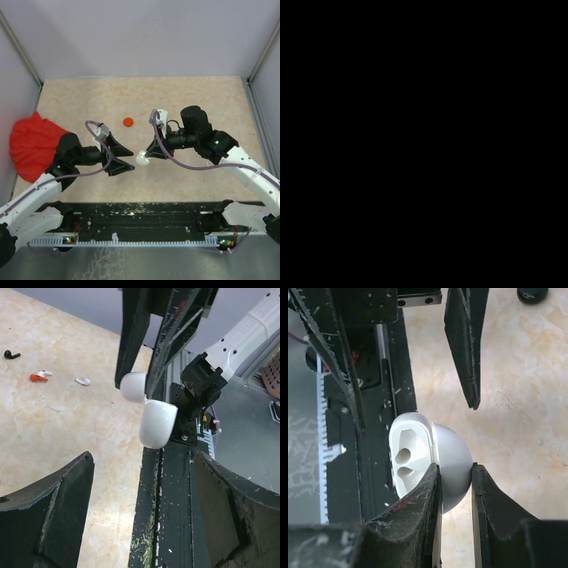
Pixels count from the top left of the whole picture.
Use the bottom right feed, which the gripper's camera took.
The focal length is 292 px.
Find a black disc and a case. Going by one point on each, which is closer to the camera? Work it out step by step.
Black disc: at (532, 288), depth ≈ 45.1 cm
Case: at (416, 457), depth ≈ 14.7 cm
Comparison: 14.7 < 45.1
Closer: case
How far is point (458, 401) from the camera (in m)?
0.44
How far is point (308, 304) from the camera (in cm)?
13.9
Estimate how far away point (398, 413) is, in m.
0.46
